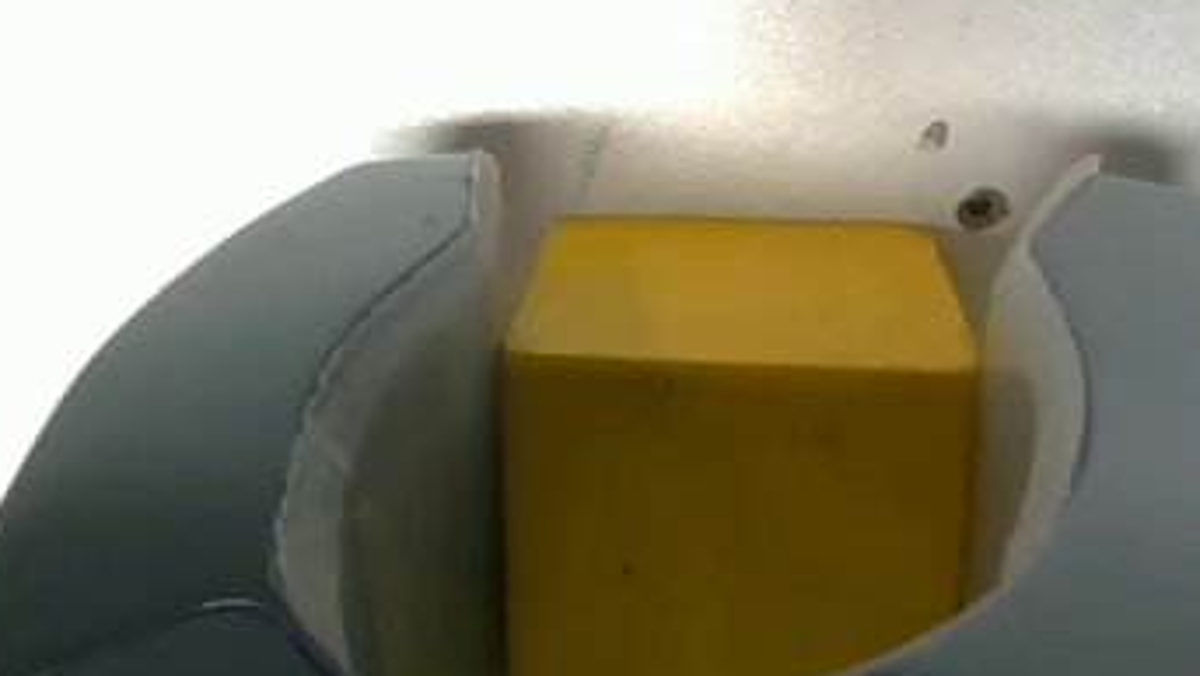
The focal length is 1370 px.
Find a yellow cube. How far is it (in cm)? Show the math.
Position in the image: (743, 453)
Opposite edges: (502, 467), (974, 467)
Size in the image = 974 - 502 = 472 px
Actual size ≈ 3.9 cm
Depth = focal length · actual size / size in the image = 1370 · 3.9 / 472 = 11.3 cm
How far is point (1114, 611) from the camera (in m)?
0.066
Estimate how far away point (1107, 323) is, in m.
0.087
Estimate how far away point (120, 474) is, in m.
0.085
